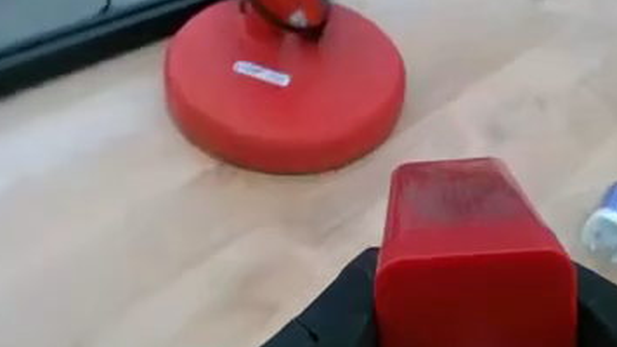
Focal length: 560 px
Operator: depth from camera for the surface at [366, 309]
Robot: Close to 7.9 cm.
Operator: Looking from the camera, how much further away is the surface at [281, 63] than the surface at [78, 240]?
Robot: Roughly 5.4 cm.
Operator: So how far away from us is the surface at [444, 103] in this picture?
Robot: Depth: 37.0 cm.
Operator: Please tell me whether the surface at [144, 226] or the surface at [411, 9] is farther from the camera.
Robot: The surface at [411, 9], I'd say.
Operator: Say the depth of the surface at [58, 261].
Robot: I'd say 28.2 cm.
